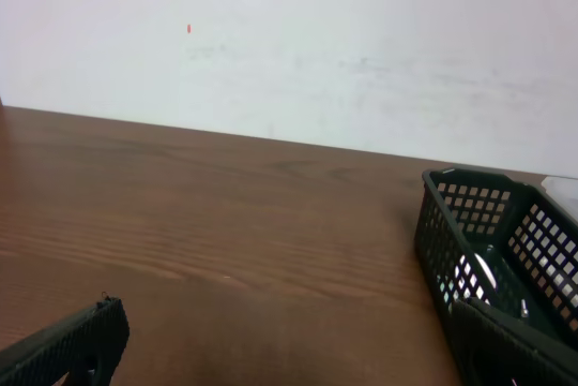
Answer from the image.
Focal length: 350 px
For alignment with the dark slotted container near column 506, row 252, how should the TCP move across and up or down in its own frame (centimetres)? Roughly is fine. Shift 25 centimeters to the right and 16 centimeters down.
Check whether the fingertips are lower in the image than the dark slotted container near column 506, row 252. Yes.
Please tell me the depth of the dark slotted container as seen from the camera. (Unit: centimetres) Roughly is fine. The dark slotted container sits about 39 centimeters away.
